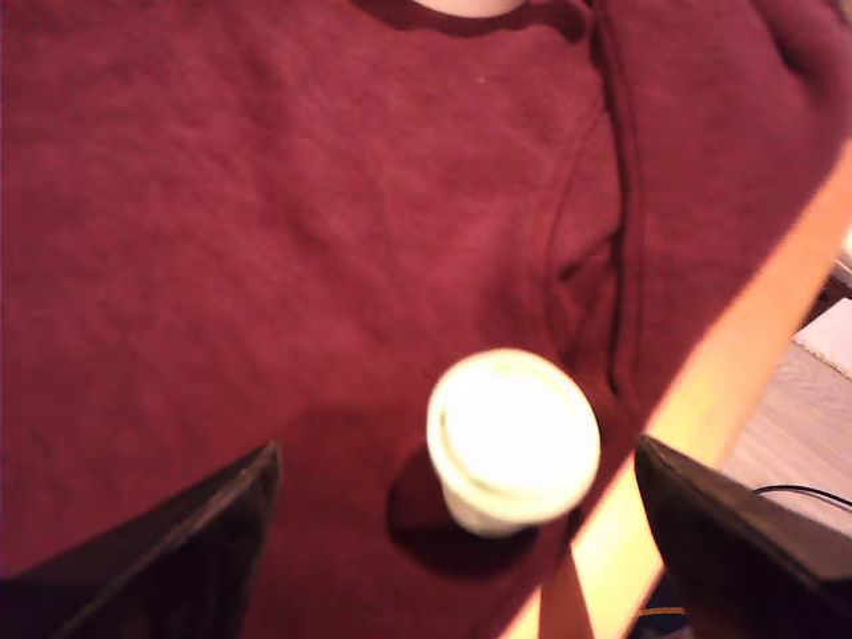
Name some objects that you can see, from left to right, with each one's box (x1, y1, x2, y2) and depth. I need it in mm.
- dark red sweatshirt: [1, 0, 852, 639], 191 mm
- white round bottle: [427, 349, 600, 536], 122 mm

